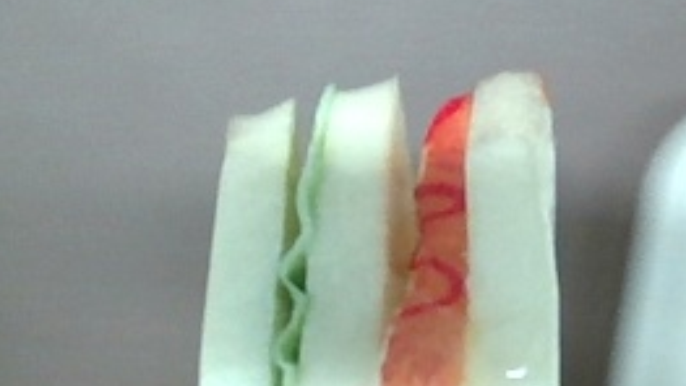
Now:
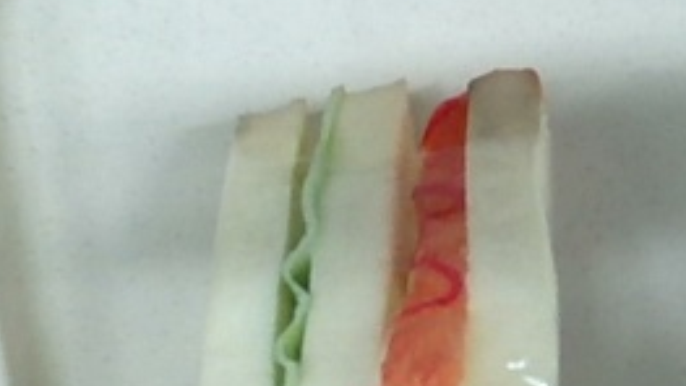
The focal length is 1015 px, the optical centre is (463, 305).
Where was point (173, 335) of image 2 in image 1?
out of view
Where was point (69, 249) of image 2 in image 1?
[660, 315]
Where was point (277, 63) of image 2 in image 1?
out of view
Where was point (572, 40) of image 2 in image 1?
out of view
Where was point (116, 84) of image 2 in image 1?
out of view
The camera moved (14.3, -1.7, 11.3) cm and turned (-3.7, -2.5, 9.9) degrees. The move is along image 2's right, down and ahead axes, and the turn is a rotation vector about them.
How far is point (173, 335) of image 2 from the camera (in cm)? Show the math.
Same point in image 1: out of view, so can't triangulate
Depth by eye ~ 19.1 cm
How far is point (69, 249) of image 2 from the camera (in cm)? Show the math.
Same point in image 1: (660, 315)
Lens distortion: small
Corrected for the turn = (660, 315) rotated by (3.7, 2.5, -9.9) degrees = (700, 211)
Disparity in x = 700 - 69 = 631 px
Pixels from centre = 700 - 463 = 237 px
Depth = (focal length * move right - pixels from centre * move ahead) / disparity = (1015 * 14.3 - 237 * 11.3) / 631 = (14514.5 - 2678.1) / 631 = 11836.4 / 631 = 18.8 cm
